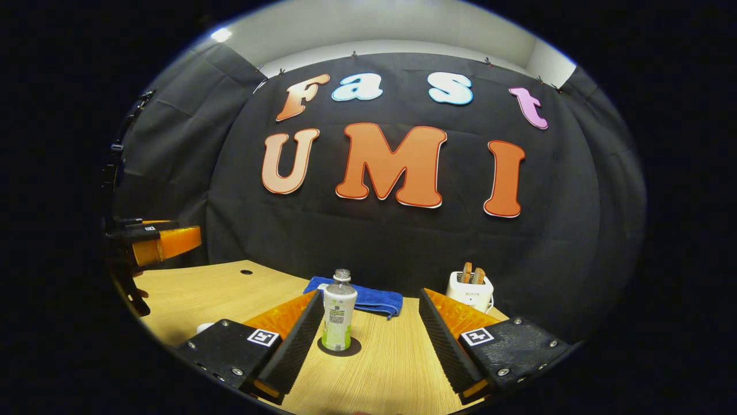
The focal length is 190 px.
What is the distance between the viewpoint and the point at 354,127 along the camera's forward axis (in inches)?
26.46

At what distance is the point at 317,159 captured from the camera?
2.280 ft

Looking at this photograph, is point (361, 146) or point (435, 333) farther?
point (361, 146)

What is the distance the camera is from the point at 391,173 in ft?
2.03

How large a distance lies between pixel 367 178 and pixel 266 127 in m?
0.69

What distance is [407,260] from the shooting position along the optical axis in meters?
0.60

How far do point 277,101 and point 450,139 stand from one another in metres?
1.00

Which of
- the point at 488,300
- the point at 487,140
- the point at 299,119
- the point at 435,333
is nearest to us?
the point at 435,333

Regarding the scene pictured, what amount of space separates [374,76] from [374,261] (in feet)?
3.26

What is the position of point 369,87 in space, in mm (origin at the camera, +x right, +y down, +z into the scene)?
(-1, -683, 702)

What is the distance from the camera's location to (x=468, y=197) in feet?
1.82

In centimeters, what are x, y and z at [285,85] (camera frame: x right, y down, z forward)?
(-55.6, -94.9, 84.1)

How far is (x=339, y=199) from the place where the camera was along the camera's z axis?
661 millimetres

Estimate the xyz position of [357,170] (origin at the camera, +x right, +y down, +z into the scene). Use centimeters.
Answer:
(-4.6, -17.2, 64.8)

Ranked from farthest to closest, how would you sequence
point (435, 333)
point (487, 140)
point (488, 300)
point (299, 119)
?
1. point (299, 119)
2. point (487, 140)
3. point (488, 300)
4. point (435, 333)

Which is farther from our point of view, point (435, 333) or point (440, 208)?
point (440, 208)

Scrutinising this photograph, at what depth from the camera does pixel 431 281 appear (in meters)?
0.58

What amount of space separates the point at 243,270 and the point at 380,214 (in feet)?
2.13

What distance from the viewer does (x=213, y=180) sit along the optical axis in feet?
2.63

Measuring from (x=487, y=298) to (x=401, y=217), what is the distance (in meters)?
0.40

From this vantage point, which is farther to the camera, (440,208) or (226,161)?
(226,161)

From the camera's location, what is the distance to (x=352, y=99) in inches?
27.89

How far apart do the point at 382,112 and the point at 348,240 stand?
602mm
